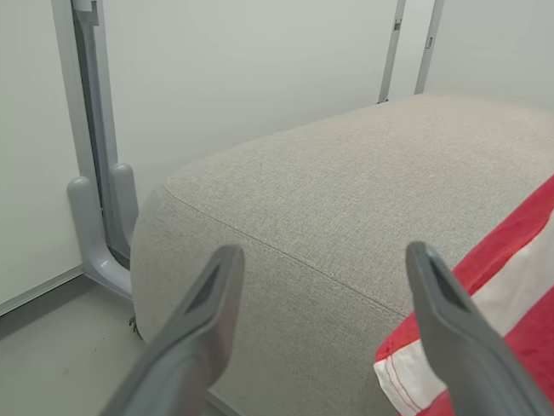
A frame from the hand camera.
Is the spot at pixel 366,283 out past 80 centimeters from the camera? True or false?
False.
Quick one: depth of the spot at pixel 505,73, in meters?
1.191 meters.
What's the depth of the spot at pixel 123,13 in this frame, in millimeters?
694 millimeters.
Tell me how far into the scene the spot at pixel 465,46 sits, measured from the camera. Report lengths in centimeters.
126.3 centimeters.
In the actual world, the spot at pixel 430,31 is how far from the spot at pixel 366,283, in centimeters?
125.3 centimeters.
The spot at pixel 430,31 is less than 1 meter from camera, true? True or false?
False.
